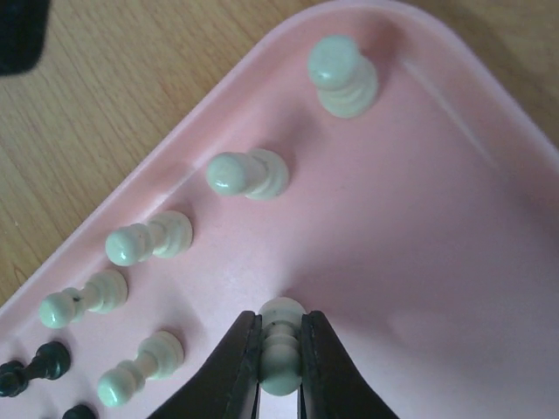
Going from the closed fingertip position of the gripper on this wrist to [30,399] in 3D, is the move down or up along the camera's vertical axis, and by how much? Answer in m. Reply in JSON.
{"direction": "down", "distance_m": 0.054}

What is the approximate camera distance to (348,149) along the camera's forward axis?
0.318 ft

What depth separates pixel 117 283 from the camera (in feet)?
0.414

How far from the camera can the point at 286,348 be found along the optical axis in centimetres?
8.3

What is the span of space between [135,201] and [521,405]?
0.128 m

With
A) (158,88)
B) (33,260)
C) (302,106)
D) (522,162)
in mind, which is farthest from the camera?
(33,260)

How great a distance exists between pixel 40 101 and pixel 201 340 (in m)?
0.119

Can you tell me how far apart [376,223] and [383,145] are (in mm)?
22

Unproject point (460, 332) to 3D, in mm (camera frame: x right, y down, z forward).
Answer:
(48, 33, 91)

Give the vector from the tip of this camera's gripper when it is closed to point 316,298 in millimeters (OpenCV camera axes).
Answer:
(10, -7, 9)

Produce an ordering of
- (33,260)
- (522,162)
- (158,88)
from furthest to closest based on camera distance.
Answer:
(33,260)
(158,88)
(522,162)

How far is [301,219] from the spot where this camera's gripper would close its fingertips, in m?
0.032

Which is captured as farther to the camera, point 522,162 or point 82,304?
point 82,304

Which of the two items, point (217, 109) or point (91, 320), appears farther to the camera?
point (91, 320)

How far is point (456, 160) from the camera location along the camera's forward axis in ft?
0.286

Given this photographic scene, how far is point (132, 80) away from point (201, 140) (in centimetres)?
4.2

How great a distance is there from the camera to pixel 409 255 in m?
0.094

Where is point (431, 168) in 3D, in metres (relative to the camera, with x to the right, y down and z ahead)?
(0.040, -0.011, 0.090)

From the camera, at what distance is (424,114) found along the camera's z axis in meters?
0.089

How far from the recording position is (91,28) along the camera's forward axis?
5.10 inches

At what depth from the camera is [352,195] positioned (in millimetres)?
98

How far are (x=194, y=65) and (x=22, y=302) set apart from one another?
0.387 feet

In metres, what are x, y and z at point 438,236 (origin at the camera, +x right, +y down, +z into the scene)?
(0.042, 0.007, 0.090)

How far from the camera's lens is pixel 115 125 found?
0.129 meters

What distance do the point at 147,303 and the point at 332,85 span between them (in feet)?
0.336

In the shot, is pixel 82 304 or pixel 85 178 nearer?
pixel 82 304

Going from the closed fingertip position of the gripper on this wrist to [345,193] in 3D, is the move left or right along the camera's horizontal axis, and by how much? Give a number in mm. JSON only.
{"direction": "right", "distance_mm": 18}
